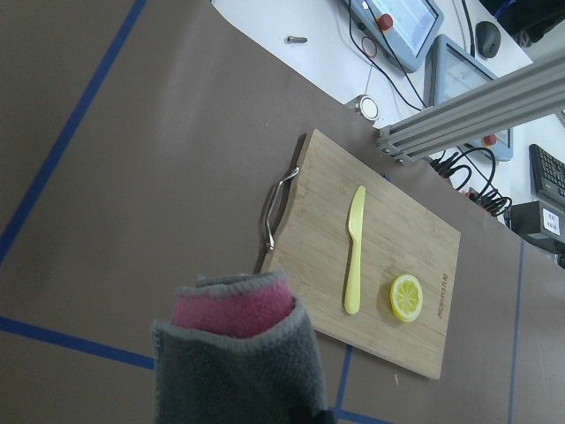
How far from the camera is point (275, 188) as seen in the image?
503mm

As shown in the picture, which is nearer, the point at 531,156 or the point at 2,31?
the point at 2,31

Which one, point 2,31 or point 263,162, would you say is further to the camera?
point 263,162

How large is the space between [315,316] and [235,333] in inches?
13.16

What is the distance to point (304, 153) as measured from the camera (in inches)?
20.74

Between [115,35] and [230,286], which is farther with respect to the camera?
[115,35]

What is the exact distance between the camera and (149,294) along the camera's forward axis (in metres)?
0.400

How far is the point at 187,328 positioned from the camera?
0.182 meters

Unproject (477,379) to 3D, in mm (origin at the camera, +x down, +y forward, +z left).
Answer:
(269, 668, -317)

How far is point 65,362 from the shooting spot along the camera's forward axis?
0.352 metres

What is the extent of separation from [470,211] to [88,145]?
62.8cm

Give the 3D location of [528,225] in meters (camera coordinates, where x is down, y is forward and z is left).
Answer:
(0.027, 0.985, -0.590)

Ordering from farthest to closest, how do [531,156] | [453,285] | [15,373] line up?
[531,156] → [453,285] → [15,373]

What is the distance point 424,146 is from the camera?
590mm

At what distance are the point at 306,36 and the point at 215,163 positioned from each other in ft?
1.267

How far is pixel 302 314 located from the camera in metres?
0.171

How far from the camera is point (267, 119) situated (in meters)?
0.517

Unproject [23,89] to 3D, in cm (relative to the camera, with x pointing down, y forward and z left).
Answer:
(-11.2, 36.8, 23.4)

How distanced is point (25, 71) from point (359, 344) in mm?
468

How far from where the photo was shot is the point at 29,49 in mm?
376

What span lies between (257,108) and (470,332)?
501 millimetres

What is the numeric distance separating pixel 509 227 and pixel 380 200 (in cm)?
60.2

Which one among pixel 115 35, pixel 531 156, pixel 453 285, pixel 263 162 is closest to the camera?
pixel 115 35
